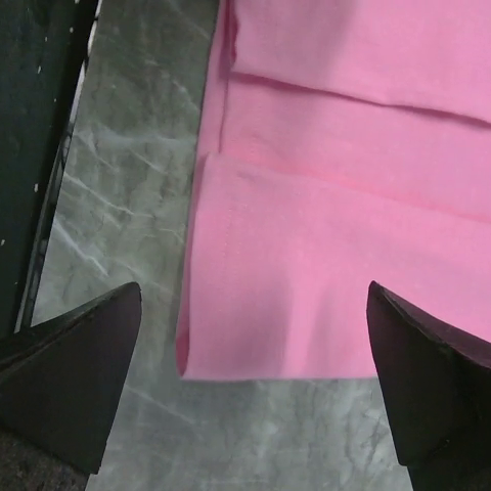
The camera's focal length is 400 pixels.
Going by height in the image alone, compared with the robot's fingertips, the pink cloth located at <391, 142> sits higher.
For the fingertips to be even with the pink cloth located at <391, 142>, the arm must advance 9.2 centimeters.
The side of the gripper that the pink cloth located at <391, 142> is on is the right.
